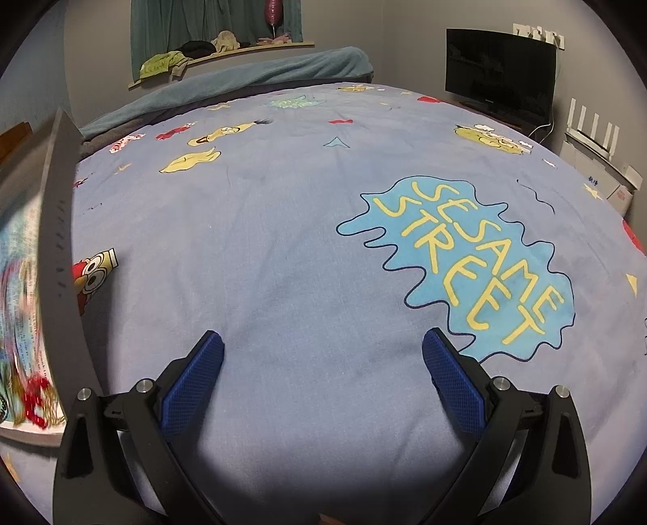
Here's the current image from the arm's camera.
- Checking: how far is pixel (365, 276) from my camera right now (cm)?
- 12.3 cm
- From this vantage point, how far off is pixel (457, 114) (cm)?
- 40.8 cm
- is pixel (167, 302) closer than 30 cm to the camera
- yes
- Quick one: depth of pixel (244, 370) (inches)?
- 3.6 in
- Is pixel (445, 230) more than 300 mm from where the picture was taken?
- no
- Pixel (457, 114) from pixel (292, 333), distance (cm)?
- 56.3 cm
